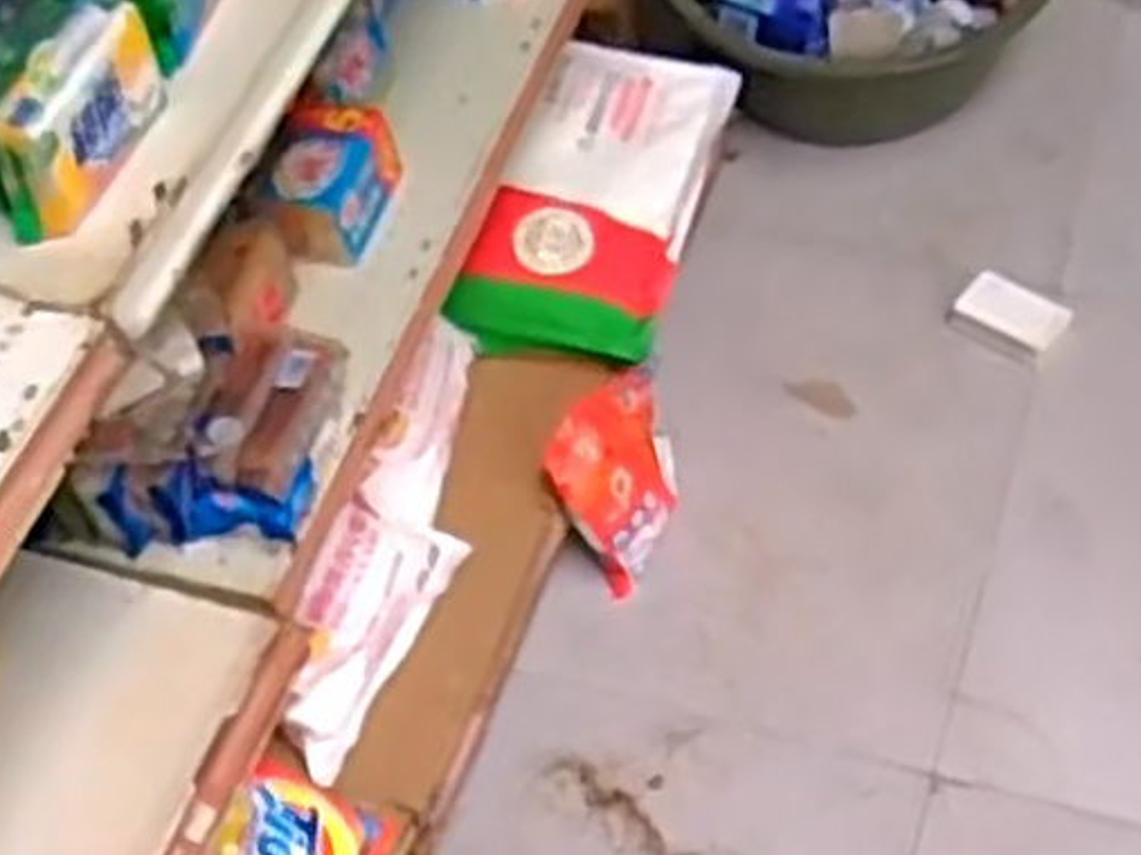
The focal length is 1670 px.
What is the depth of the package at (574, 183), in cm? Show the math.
Edge pixels: (642, 52), (541, 349)
True size ≈ 31.3 cm
Size in the image = √((642 − 541)² + (349 − 52)²) = 314 px
Depth = focal length × true size ÷ size in the image = 1670 × 31.3 ÷ 314 = 166.5 cm
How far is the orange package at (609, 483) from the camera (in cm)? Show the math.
Edge pixels: (578, 398), (631, 594)
True size ≈ 19.8 cm
Size in the image = √((631 − 578)² + (594 − 398)²) = 203 px
Depth = focal length × true size ÷ size in the image = 1670 × 19.8 ÷ 203 = 162.9 cm
